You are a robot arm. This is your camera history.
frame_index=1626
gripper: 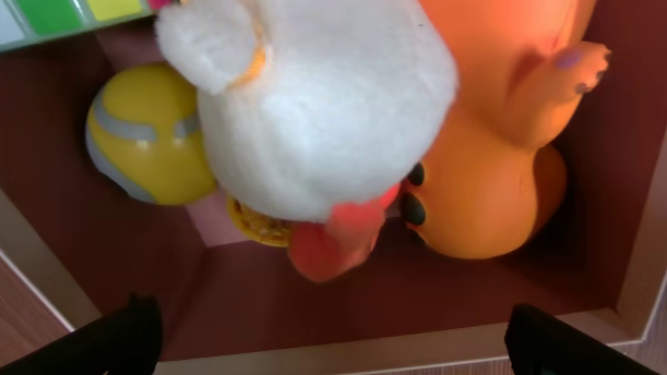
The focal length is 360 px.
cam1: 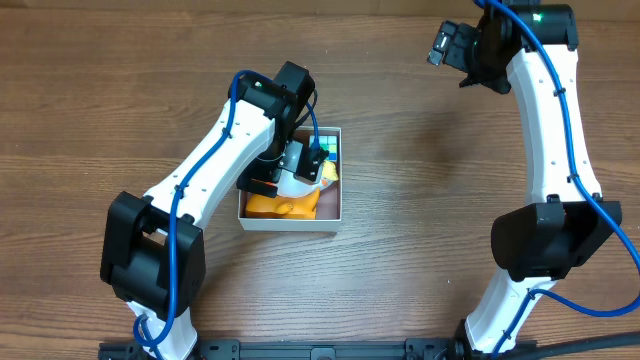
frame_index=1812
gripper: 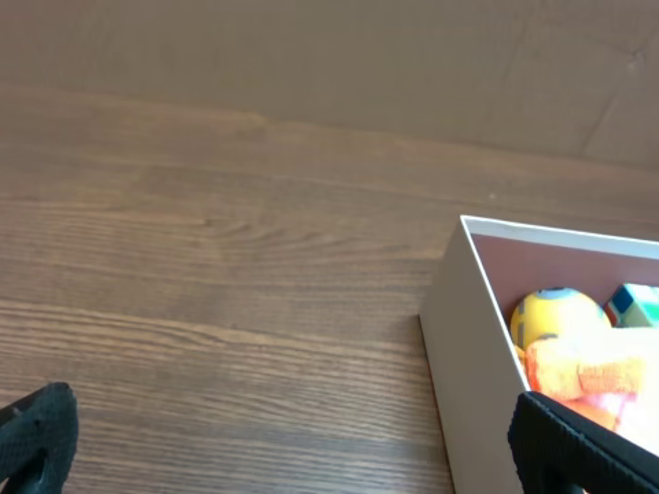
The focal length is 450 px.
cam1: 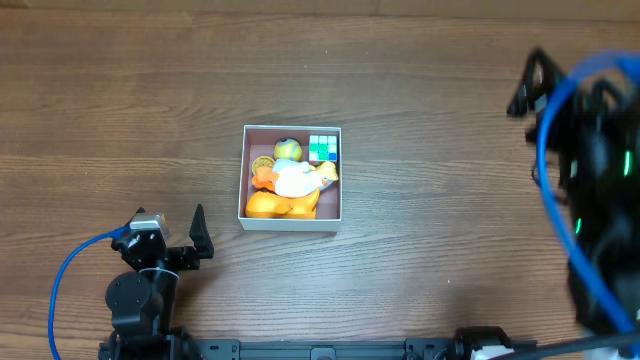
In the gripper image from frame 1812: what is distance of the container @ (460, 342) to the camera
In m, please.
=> 0.26m
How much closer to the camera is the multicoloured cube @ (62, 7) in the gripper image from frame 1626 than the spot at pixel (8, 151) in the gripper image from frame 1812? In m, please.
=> 0.33m
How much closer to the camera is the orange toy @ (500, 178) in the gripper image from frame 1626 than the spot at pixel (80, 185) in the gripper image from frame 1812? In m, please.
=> 0.29m
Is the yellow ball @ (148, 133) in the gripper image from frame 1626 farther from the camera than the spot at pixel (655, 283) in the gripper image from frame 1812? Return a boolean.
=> false
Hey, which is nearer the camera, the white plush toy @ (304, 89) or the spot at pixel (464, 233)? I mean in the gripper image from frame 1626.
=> the white plush toy @ (304, 89)
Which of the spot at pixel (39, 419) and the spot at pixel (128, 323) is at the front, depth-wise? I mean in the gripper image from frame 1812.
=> the spot at pixel (39, 419)
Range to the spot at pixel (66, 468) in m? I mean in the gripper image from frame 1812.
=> 0.09m
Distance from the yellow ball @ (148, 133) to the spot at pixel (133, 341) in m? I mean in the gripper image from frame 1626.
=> 0.07m
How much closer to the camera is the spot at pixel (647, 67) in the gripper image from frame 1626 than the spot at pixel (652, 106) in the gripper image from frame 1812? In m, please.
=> 0.50m
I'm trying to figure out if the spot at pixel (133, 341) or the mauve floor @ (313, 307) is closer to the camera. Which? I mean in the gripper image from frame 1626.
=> the spot at pixel (133, 341)
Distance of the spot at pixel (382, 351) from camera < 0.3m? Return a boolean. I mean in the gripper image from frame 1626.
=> true
